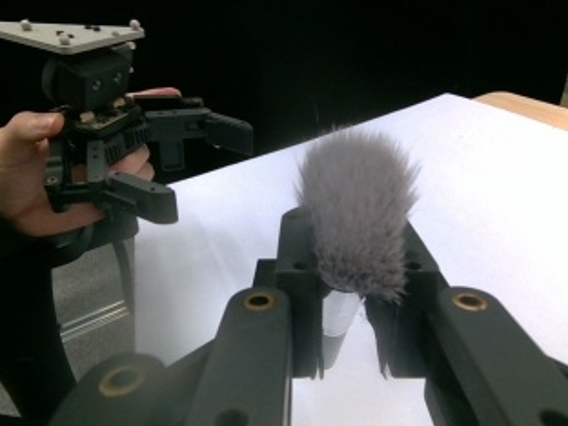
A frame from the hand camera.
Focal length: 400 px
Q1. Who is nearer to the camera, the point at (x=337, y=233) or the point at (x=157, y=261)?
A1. point at (x=337, y=233)

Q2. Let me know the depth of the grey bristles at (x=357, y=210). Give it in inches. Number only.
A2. 3.1

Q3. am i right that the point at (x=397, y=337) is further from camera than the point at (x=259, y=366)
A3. Yep.

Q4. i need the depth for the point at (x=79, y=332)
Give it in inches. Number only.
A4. 53.9

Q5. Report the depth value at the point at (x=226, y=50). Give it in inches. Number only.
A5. 29.8

